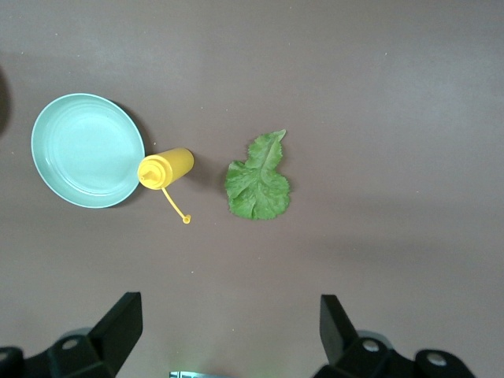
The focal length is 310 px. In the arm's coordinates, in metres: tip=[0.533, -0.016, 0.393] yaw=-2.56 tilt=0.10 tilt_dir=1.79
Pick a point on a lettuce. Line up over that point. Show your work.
Lettuce: pixel (258, 181)
Where the gripper would land: (253, 178)
Offset right in the picture ≈ 0.009 m
Offset up in the picture ≈ -0.005 m
Picture right, in the arm's axes = (cos(yaw), sin(yaw)) = (cos(-2.56), sin(-2.56)) = (-0.836, -0.549)
Picture up, in the arm's axes = (-sin(yaw), cos(yaw)) = (0.549, -0.836)
Move = offset right × picture right + offset up × picture up = 0.009 × (-0.836, -0.549) + (-0.005) × (0.549, -0.836) = (-0.010, -0.001) m
Goal = tip + move = (0.533, -0.016) + (-0.010, -0.001) = (0.523, -0.017) m
Distance to move = √((-0.010)² + (-0.001)²) = 0.010 m
Lined up already (within 0.02 m)? 0.010 < 0.02, so yes
